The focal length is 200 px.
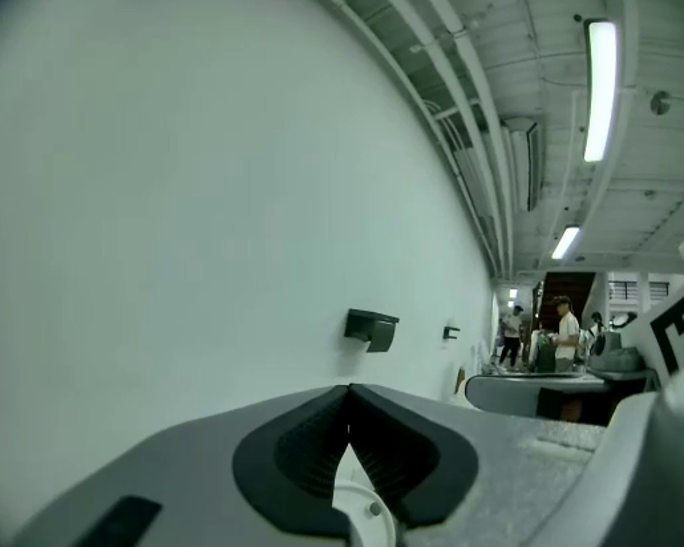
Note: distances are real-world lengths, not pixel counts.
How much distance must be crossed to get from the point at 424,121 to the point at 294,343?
6.109 feet

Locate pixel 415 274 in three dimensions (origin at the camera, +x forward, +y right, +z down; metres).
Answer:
(1.059, 0.401, 0.002)

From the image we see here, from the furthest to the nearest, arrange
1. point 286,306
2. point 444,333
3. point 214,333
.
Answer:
point 444,333 > point 286,306 > point 214,333

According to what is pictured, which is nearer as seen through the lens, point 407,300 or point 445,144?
point 407,300

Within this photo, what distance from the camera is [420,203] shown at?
1148mm

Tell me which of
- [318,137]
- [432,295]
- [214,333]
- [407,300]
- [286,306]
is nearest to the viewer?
[214,333]

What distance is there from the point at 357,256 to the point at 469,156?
1954 mm

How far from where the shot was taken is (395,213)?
92.1 centimetres

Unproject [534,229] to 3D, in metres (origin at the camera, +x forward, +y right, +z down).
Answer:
(2.538, 3.231, -0.793)

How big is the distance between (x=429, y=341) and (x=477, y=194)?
2.11 m

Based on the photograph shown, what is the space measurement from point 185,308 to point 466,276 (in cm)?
239.2

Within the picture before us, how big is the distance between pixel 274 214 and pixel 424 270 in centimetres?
95.1

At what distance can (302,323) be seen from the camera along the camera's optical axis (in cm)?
54.8

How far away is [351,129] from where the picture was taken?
0.71 meters

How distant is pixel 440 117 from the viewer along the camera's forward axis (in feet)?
4.11

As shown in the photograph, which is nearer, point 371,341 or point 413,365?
point 371,341

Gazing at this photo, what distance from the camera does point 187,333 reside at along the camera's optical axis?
1.135 feet

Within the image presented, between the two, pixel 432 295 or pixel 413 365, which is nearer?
pixel 413 365

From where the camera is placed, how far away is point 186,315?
1.140 feet

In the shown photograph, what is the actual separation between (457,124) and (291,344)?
6.914 ft

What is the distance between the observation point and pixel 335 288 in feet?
2.10

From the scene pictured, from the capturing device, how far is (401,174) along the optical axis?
3.255ft

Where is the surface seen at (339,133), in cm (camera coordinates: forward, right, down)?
(66.1, -1.3, -51.9)
